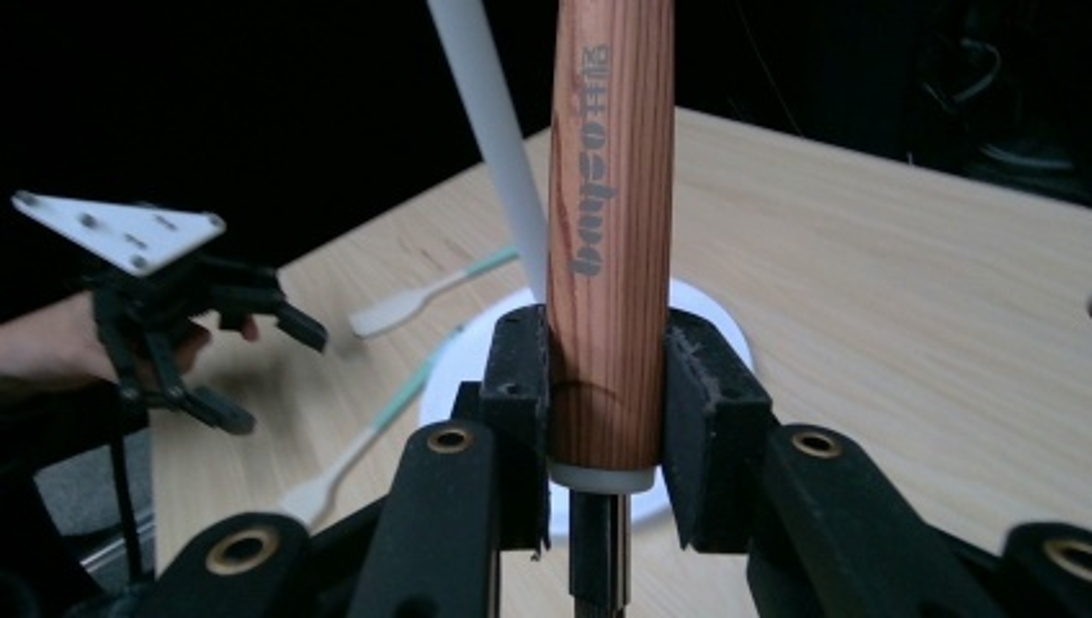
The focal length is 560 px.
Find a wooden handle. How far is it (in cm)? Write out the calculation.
Pixel: (611, 145)
Endpoints: (550, 239), (669, 243)
Span in pixels = sqrt((669 - 550)^2 + (243 - 239)^2) = 119 px
Real span ≈ 1.9 cm
Depth = focal length * real span / span in pixels = 560 * 1.9 / 119 = 8.9 cm
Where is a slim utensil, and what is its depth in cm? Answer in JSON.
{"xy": [374, 320], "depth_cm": 46.2}
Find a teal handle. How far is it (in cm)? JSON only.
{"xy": [490, 261], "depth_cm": 48.8}
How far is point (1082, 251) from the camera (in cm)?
33.9
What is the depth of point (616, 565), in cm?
8.7
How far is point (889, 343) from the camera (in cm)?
32.5
